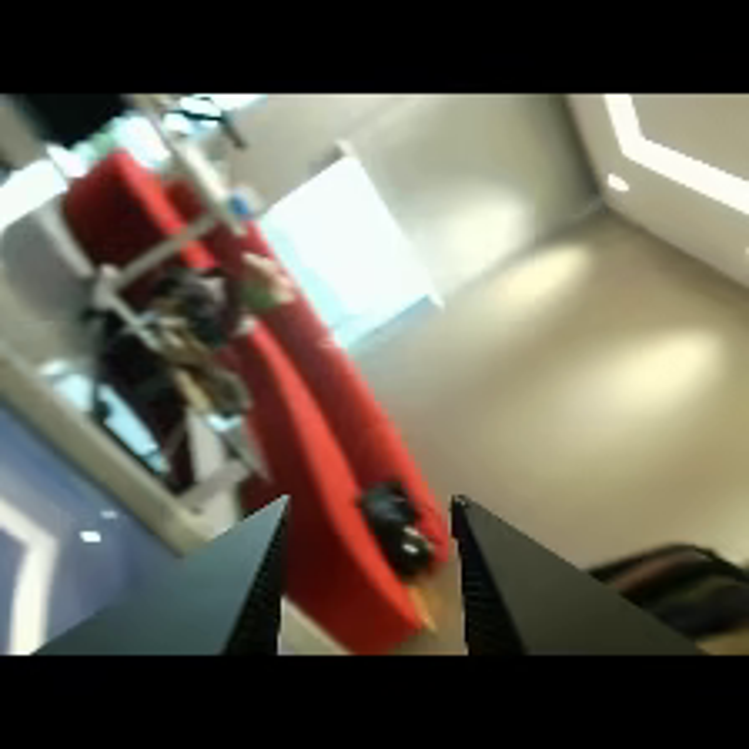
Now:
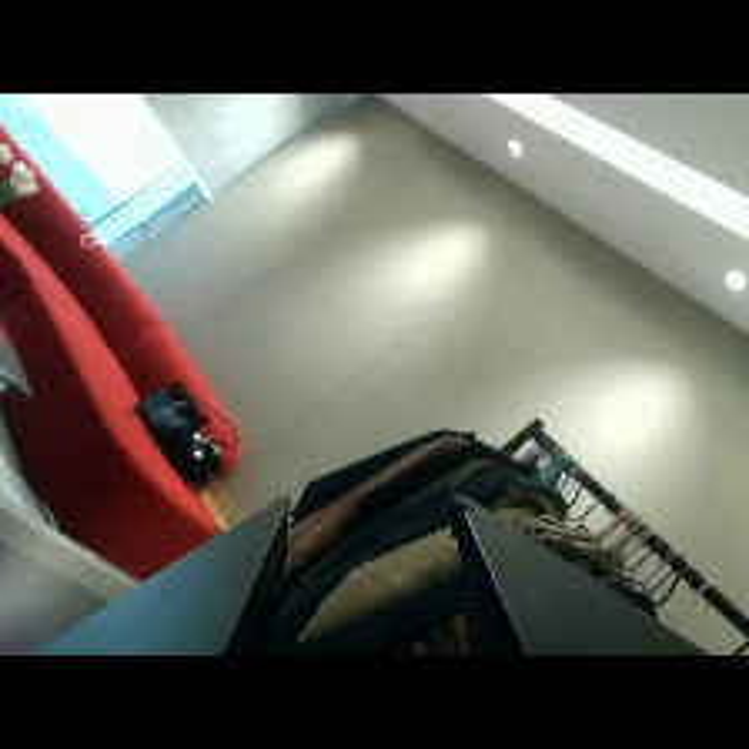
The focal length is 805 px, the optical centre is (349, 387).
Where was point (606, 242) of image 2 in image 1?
out of view
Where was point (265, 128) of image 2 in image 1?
[498, 240]
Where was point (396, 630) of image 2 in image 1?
out of view
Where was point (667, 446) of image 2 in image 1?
out of view
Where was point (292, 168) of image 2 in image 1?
[522, 278]
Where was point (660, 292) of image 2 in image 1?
out of view
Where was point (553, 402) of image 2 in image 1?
out of view
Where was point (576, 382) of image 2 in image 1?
out of view
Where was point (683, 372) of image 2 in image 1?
out of view
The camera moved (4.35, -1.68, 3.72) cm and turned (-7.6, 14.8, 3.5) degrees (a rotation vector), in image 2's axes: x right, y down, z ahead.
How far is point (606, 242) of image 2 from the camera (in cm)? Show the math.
Match in image 1: out of view, so can't triangulate
Depth ~ 260.5 cm
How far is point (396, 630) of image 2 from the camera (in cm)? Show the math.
Match in image 1: out of view, so can't triangulate
Depth ~ 125.1 cm
